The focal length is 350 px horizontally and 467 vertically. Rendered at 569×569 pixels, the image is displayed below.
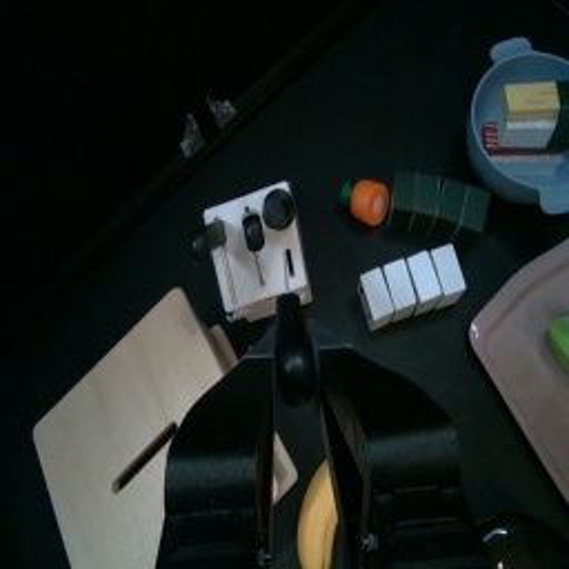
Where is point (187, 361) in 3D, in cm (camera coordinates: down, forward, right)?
(4.8, 30.3, -8.5)

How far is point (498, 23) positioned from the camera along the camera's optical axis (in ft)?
1.402

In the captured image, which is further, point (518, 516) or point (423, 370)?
point (423, 370)

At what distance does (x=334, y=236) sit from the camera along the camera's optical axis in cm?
39.9

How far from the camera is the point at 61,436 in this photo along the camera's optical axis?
30.8 cm

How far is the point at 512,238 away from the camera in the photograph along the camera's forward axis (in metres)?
0.360

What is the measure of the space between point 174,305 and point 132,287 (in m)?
0.145

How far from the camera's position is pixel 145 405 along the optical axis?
0.984 ft

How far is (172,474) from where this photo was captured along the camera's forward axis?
0.231 ft

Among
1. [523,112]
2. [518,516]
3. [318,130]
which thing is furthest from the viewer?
[318,130]

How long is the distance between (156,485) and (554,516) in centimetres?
34.0

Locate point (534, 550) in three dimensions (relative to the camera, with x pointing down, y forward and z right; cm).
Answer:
(14.5, 25.3, 18.3)

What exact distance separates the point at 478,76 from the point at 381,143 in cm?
13.2

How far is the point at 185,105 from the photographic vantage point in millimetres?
414

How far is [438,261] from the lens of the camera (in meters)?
0.332

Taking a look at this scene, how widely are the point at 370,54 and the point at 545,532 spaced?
1.380 ft

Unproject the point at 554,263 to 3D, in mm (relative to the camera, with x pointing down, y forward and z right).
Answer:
(-17, 337, 263)

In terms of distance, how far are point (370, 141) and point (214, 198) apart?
0.654 feet

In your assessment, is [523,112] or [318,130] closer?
[523,112]

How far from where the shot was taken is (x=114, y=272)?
0.444 metres

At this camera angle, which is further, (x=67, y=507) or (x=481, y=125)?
(x=481, y=125)

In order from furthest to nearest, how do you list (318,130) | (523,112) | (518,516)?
(318,130)
(523,112)
(518,516)

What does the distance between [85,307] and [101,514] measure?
221 mm
